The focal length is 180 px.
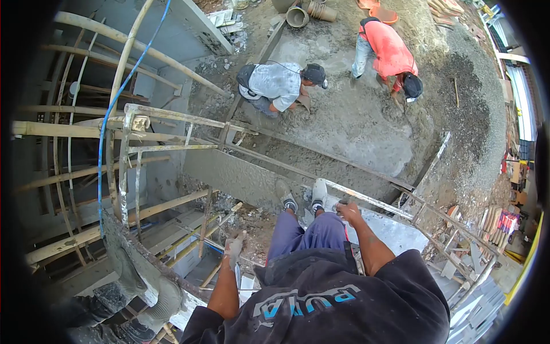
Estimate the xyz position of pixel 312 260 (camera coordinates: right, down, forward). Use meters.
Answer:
(0.101, 0.288, 0.484)

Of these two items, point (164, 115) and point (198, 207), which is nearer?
point (164, 115)

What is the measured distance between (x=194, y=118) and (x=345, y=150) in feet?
5.28

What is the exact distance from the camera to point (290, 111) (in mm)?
1915

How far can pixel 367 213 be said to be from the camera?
120.5 centimetres

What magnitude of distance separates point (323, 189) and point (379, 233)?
0.66m

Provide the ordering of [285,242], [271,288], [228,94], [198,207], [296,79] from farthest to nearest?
[198,207]
[228,94]
[296,79]
[285,242]
[271,288]

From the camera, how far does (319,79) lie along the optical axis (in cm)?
123.2

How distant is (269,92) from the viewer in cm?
137.3

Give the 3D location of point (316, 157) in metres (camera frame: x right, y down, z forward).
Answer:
(0.454, -0.120, 2.133)

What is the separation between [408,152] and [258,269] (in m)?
2.24

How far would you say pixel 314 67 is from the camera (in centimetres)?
117.6

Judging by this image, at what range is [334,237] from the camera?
2.071 feet

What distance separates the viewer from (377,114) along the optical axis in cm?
188.8

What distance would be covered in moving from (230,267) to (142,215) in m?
1.10

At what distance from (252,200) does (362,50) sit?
166.6 cm

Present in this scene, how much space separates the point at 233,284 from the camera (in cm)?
42.4

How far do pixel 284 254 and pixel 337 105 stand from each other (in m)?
1.84

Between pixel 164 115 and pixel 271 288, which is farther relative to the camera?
pixel 164 115

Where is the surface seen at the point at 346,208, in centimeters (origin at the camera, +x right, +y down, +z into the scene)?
(24.1, 15.0, 59.1)

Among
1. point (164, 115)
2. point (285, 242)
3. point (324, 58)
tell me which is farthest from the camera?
point (324, 58)

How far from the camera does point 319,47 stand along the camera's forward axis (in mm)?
1834

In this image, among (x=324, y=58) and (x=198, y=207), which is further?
(x=198, y=207)
